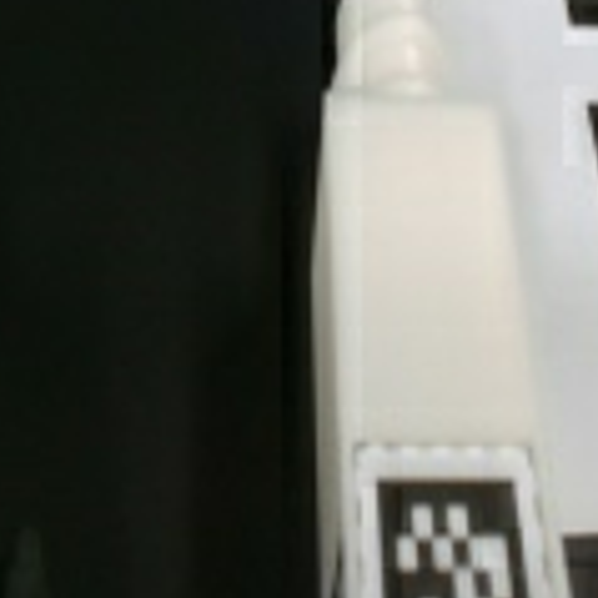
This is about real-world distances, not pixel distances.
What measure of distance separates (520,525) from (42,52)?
4.57 inches

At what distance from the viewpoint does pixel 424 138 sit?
5.17 inches

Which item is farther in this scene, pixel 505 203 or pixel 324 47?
pixel 324 47

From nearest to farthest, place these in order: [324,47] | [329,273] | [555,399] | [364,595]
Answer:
[364,595] → [329,273] → [555,399] → [324,47]

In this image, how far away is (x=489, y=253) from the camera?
0.125m

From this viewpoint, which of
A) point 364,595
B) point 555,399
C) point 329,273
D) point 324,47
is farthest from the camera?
point 324,47

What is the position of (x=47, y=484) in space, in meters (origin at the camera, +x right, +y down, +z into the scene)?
(-0.043, 0.018, 0.140)

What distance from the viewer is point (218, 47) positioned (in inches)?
6.94

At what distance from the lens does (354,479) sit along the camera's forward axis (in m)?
0.110

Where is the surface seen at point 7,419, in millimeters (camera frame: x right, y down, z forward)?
(-51, 12, 143)

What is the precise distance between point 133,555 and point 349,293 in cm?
4.6

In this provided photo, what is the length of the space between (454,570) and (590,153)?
87 mm

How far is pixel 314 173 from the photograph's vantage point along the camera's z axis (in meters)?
0.166

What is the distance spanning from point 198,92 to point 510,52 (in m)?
0.072

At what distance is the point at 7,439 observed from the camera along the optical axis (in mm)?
142

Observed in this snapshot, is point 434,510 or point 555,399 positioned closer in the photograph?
point 434,510

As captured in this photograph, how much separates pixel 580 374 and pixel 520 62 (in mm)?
47

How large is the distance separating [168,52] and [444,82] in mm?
65

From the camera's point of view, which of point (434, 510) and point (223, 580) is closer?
point (434, 510)

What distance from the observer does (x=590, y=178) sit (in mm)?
170

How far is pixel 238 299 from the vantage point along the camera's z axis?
0.155 meters

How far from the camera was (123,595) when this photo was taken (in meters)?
0.134

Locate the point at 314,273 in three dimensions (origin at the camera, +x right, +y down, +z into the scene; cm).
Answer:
(0.3, -0.3, 14.9)
